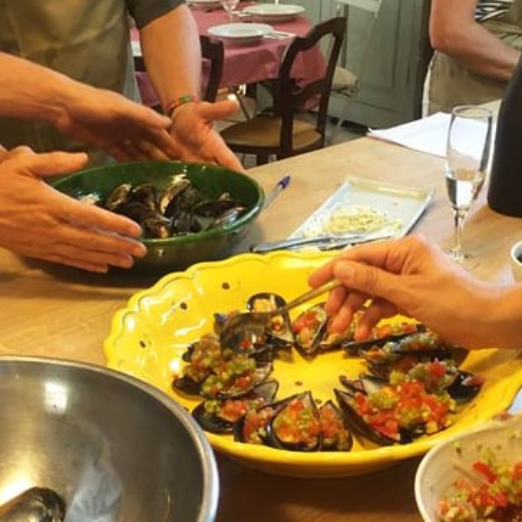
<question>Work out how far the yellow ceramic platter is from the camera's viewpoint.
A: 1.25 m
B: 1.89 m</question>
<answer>A</answer>
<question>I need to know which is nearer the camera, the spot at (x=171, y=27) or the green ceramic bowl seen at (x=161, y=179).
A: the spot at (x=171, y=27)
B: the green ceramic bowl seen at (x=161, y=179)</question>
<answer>B</answer>
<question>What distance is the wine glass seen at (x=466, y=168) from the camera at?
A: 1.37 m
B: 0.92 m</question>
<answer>A</answer>
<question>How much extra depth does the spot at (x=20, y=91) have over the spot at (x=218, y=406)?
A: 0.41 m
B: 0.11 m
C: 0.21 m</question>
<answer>A</answer>
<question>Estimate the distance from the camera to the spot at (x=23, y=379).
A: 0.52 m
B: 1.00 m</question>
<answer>B</answer>
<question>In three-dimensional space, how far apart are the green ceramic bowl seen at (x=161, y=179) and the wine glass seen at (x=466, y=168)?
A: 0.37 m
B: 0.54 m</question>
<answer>A</answer>
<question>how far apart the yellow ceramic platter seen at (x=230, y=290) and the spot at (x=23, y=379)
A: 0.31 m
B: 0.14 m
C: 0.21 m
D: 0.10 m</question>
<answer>A</answer>
